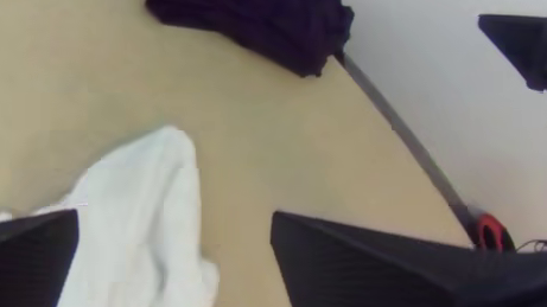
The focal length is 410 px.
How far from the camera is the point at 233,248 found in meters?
0.396

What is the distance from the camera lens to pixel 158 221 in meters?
0.357

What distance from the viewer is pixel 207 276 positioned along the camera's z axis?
36.1cm

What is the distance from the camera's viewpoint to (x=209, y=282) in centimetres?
36.1

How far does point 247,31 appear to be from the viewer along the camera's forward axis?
51.3 cm

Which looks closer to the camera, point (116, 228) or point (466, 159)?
point (116, 228)

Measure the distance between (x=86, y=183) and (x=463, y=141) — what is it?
194.3 cm

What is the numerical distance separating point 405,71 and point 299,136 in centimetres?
155.7

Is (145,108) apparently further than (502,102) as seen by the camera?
No

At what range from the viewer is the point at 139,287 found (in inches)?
12.77

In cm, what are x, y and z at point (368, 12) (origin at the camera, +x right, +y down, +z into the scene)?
(47.2, -64.4, 182.4)

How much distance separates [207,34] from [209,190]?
216 millimetres

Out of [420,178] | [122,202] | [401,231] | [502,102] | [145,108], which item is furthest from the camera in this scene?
[502,102]

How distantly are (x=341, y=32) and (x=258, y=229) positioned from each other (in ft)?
0.977

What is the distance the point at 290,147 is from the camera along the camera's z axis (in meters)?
0.496

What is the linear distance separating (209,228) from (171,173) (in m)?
0.066

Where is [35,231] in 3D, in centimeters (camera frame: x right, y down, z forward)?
(-4.9, 1.8, 7.4)

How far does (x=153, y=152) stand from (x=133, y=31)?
0.561 ft

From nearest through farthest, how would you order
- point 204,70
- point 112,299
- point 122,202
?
point 112,299 < point 122,202 < point 204,70

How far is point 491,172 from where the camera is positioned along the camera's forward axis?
6.199 ft

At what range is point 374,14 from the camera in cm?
181.1

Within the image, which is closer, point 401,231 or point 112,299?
point 112,299

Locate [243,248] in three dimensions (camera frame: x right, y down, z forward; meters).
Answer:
(-0.027, 0.095, 0.402)
